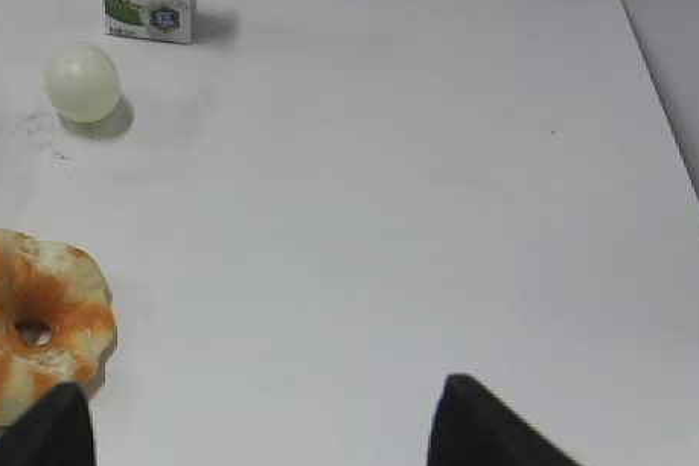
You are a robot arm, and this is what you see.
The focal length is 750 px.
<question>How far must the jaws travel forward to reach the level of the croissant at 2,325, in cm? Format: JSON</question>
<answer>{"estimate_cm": 21.4}</answer>
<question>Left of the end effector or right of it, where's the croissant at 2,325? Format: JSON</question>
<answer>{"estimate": "left"}</answer>
